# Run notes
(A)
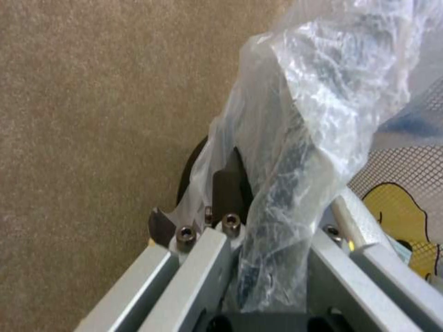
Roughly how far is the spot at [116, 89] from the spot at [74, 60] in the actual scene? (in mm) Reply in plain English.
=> Roughly 68 millimeters.
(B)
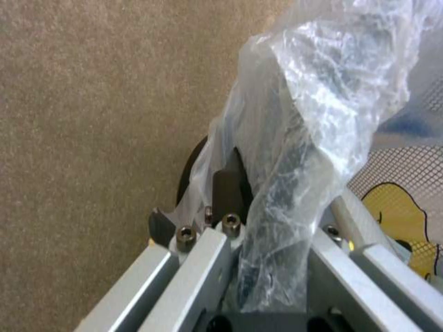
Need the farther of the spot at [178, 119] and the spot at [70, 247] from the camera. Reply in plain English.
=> The spot at [178, 119] is the farther one.
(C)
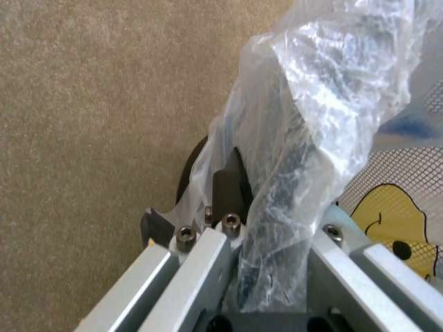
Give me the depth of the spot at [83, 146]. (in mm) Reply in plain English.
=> Looks like 337 millimeters.
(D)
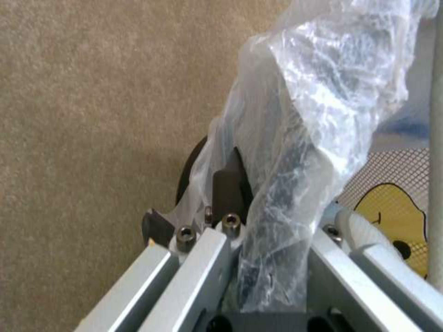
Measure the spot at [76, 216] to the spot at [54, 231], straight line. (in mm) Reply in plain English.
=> About 30 millimeters.
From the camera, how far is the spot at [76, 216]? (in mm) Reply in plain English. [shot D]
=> Somewhere near 329 millimeters.
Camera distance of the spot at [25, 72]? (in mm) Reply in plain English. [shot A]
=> About 320 millimeters.
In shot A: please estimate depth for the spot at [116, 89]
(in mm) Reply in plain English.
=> I'd say 366 millimeters.
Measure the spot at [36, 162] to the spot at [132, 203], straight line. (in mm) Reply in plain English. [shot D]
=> Around 138 millimeters, point to point.
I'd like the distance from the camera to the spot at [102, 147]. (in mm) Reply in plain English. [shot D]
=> About 362 millimeters.
